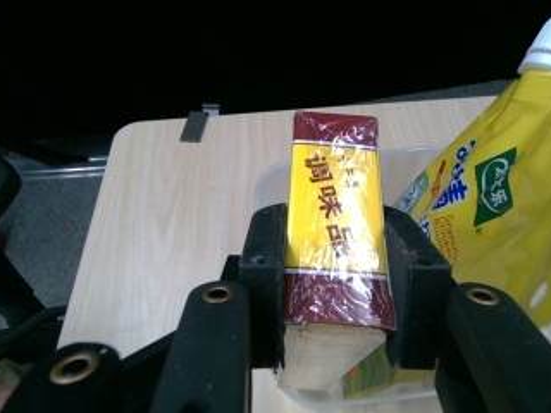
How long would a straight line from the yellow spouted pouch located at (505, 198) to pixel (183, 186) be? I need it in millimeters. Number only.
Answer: 282
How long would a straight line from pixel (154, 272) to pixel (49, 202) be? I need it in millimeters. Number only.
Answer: 1034
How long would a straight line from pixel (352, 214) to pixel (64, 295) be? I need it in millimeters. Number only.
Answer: 1086
